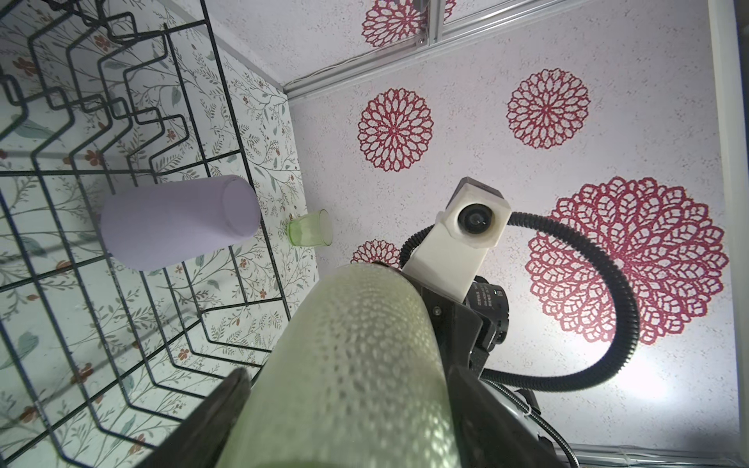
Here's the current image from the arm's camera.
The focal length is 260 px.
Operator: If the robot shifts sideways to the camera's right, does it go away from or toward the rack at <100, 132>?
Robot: away from
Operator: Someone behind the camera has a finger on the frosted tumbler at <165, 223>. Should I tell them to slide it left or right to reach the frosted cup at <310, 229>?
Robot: right
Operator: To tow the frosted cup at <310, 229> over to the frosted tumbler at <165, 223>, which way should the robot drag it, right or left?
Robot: left
